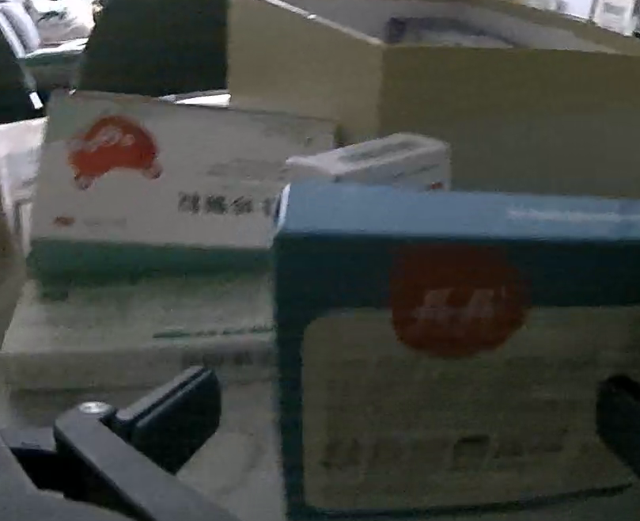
How far is pixel (384, 236) to pixel (234, 77)? Measure in centimeters. Answer: 38.4 centimetres
What's the camera's distance to pixel (67, 290)? Measure in centimeters. Answer: 23.4 centimetres
I'm trying to tell which is farther from the camera, pixel (165, 15) or pixel (384, 236). Answer: Pixel (165, 15)
How much distance separates the camera from pixel (234, 77)? Measure in centimeters. Answer: 46.6 centimetres
Please verify whether the lens is less than 7 centimetres from pixel (541, 356). (Y/N) Answer: N
What's the distance to pixel (375, 519) from the camera position? Measure in centimeters. Answer: 16.3 centimetres
Measure the straight-line distance from pixel (67, 290) to pixel (375, 519). Measure in centimeters. Answer: 15.4 centimetres
Estimate how far pixel (165, 15) lies from pixel (541, 356) in the physical scene. Measure in centimeters. Answer: 108.8 centimetres
